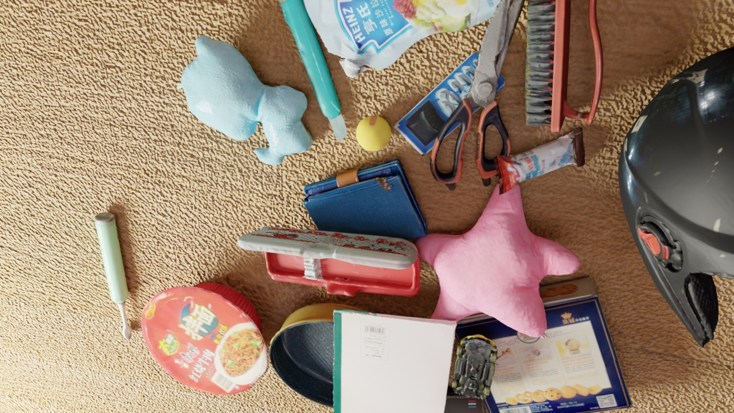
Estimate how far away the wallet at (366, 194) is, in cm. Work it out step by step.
Edge pixels: (303, 205), (419, 205)
Real size across the line of sight ≈ 14.2 cm
Size in pixels = 419 - 303 = 116 px
Focal length ≈ 530 px
Depth = focal length × real size / size in pixels = 530 × 14.2 / 116 = 64.9 cm
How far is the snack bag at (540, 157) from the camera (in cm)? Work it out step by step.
Edge pixels: (498, 173), (583, 143)
Real size across the line of sight ≈ 9.8 cm
Size in pixels = √((583 - 498)² + (173 - 143)²) = 90 px
Depth = focal length × real size / size in pixels = 530 × 9.8 / 90 = 57.7 cm
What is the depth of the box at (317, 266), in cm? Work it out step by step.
Edge pixels: (237, 244), (420, 260)
Real size across the line of sight ≈ 22.0 cm
Size in pixels = √((420 - 237)² + (260 - 244)²) = 184 px
Depth = focal length × real size / size in pixels = 530 × 22.0 / 184 = 63.4 cm
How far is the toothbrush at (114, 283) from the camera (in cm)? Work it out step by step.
Edge pixels: (103, 212), (127, 340)
Real size across the line of sight ≈ 19.7 cm
Size in pixels = √((127 - 103)² + (340 - 212)²) = 130 px
Depth = focal length × real size / size in pixels = 530 × 19.7 / 130 = 80.3 cm
